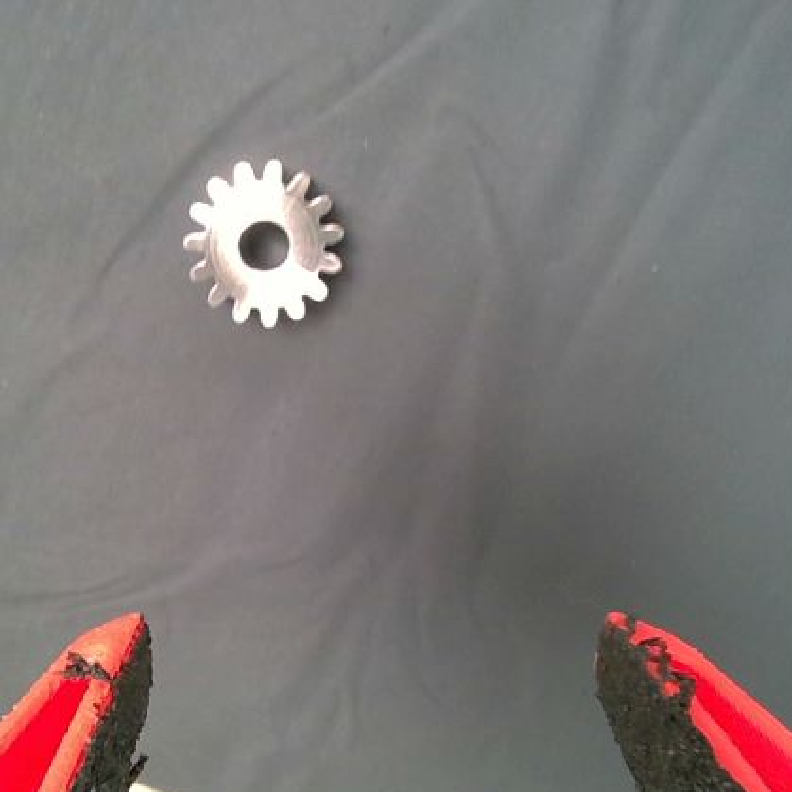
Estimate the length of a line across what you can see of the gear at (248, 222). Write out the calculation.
Physical span ≈ 4.9 cm
Opposite edges: (215, 176), (303, 299)
Span in pixels = √((303 − 215)² + (299 − 176)²) = 151 px
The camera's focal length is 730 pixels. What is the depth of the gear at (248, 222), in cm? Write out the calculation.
Depth = focal length × physical span ÷ span in pixels = 730 × 4.9 ÷ 151 = 23.7 cm
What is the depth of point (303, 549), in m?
0.289
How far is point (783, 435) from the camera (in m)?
0.265
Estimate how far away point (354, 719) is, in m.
0.313
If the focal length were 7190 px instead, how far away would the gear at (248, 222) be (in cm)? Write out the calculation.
Depth = focal length × physical span ÷ span in pixels = 7190 × 4.9 ÷ 151 = 233.3 cm
